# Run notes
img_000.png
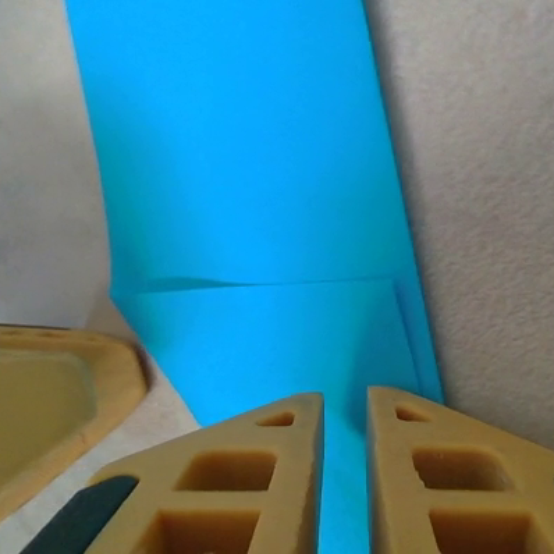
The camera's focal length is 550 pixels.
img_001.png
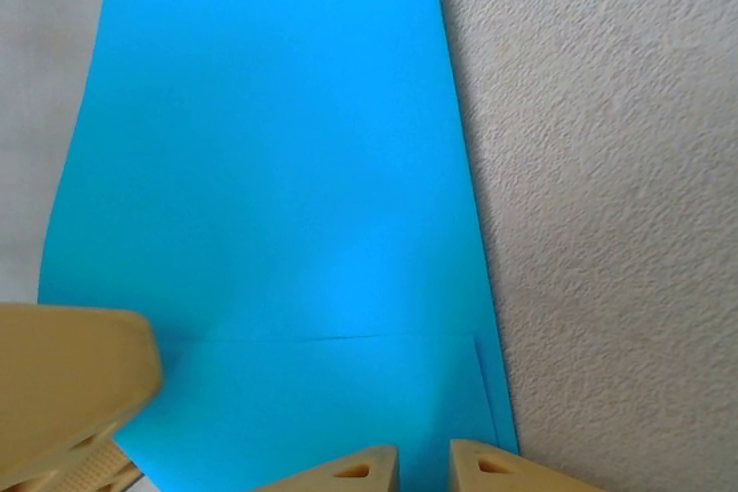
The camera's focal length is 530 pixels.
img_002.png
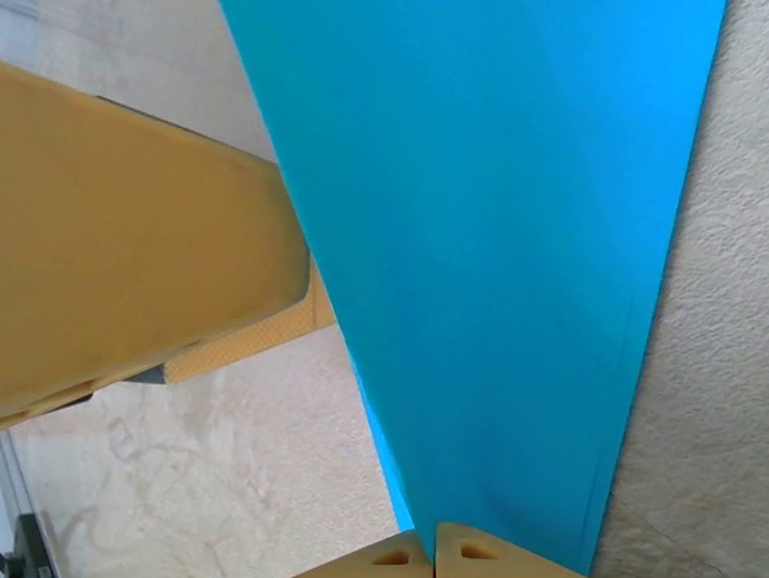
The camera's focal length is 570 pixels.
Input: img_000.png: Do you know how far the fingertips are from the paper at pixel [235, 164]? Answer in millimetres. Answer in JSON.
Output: {"value_mm": 52}
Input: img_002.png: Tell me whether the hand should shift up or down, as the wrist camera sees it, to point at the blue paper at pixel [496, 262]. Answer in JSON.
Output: {"value": "up"}
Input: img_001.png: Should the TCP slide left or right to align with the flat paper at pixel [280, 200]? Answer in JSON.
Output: {"value": "left"}
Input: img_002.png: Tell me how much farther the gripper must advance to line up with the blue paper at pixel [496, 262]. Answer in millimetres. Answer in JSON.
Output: {"value_mm": 29}
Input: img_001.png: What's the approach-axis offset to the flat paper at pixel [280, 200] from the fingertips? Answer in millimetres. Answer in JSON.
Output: {"value_mm": 38}
